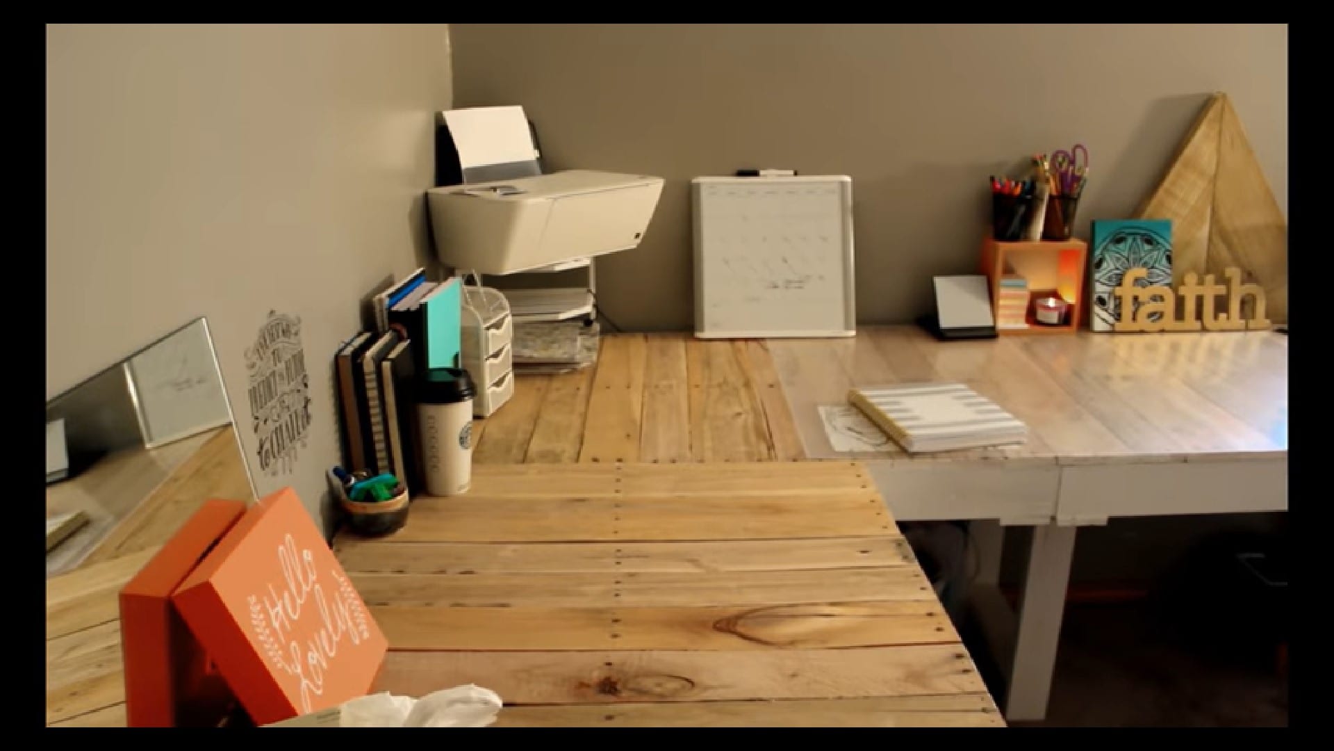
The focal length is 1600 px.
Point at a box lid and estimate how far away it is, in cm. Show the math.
Pixel: (282, 614)
Endpoints: (236, 523), (327, 704)
Size in pixels = √((327 - 236)² + (704 - 523)²) = 203 px
True size ≈ 20.7 cm
Distance = focal length × true size / size in pixels = 1600 × 20.7 / 203 = 163.2 cm
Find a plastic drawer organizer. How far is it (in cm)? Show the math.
Pixel: (487, 346)
Endpoints: (479, 284), (492, 412)
Size in pixels = √((492 - 479)² + (412 - 284)²) = 129 px
True size ≈ 20.2 cm
Distance = focal length × true size / size in pixels = 1600 × 20.2 / 129 = 250.5 cm
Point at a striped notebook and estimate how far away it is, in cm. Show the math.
Pixel: (938, 417)
Endpoints: (847, 400), (1027, 432)
Size in pixels = √((1027 - 847)² + (432 - 400)²) = 183 px
True size ≈ 27.2 cm
Distance = focal length × true size / size in pixels = 1600 × 27.2 / 183 = 237.8 cm
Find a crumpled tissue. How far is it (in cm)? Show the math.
Pixel: (424, 708)
Endpoints: (342, 714), (499, 704)
Size in pixels = √((499 - 342)² + (714 - 704)²) = 157 px
True size ≈ 15.2 cm
Distance = focal length × true size / size in pixels = 1600 × 15.2 / 157 = 154.9 cm
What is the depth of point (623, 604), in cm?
191.2
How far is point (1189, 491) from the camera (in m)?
2.326
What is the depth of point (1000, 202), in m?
2.970
